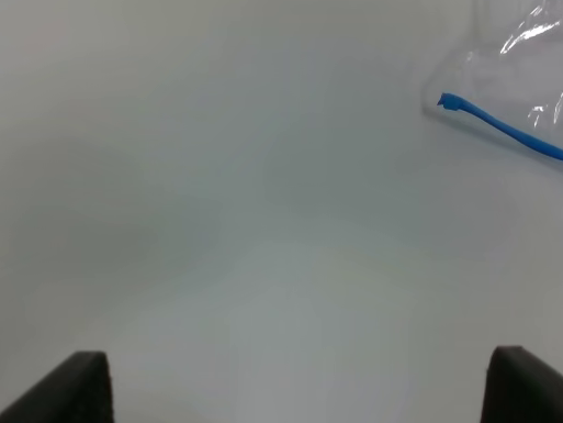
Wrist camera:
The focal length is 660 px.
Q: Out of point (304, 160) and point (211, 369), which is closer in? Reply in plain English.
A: Point (211, 369) sits closer.
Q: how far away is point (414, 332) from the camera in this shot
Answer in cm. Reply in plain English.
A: Maybe 39.0 cm.
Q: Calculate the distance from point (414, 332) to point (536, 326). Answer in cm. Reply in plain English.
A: It comes to 7.4 cm.
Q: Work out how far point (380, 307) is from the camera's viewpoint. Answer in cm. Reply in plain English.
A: Approximately 39.7 cm.
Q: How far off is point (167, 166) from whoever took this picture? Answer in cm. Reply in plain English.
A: I'd say 44.1 cm.
